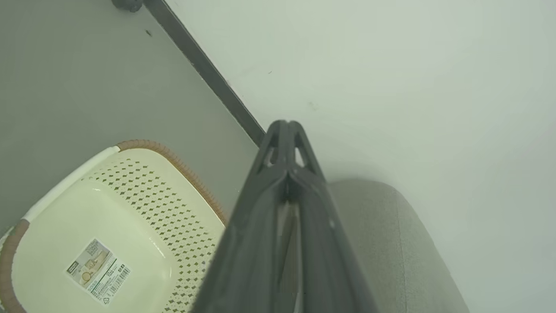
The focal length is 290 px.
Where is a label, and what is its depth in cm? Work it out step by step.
Location: (98, 271)
Endpoints: (79, 255), (119, 289)
Size in pixels = √((119 - 79)² + (289 - 255)²) = 52 px
Physical size ≈ 8.2 cm
Distance = focal length × physical size / size in pixels = 290 × 8.2 / 52 = 45.7 cm
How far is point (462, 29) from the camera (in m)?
0.553
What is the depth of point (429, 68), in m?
0.612
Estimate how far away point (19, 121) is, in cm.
40.4
